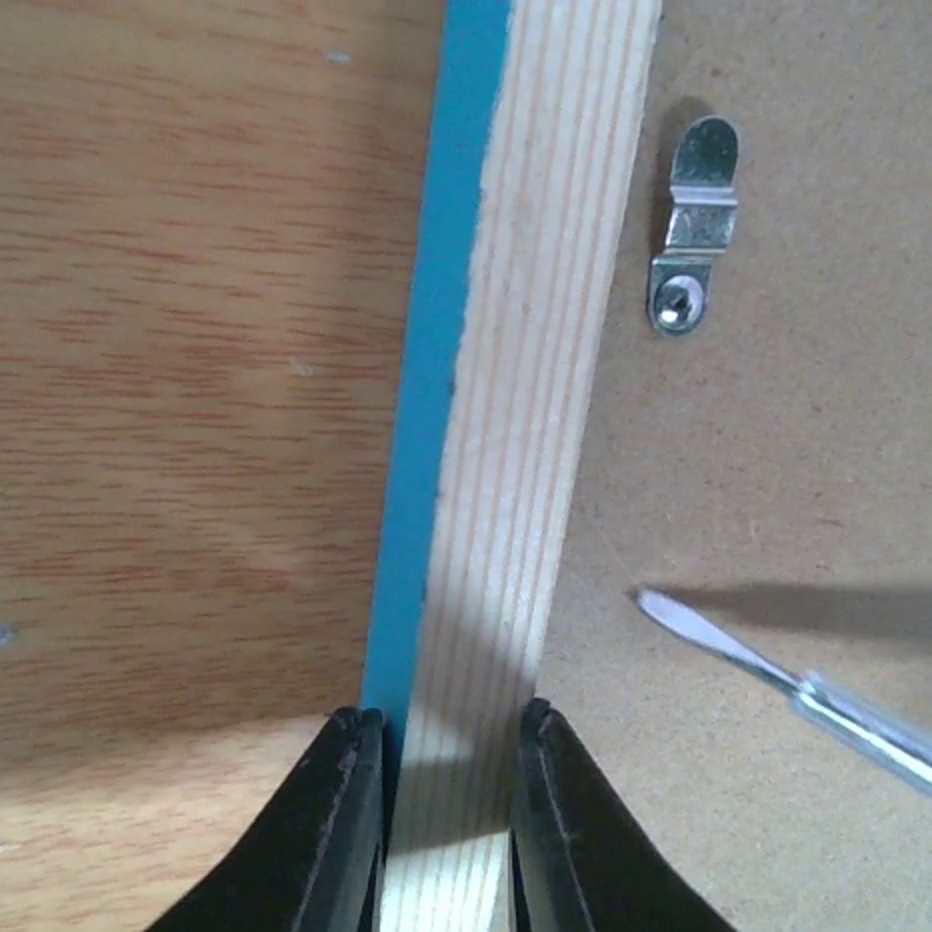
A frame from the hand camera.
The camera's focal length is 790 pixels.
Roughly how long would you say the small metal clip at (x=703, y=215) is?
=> 26 mm
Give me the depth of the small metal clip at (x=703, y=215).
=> 95 mm
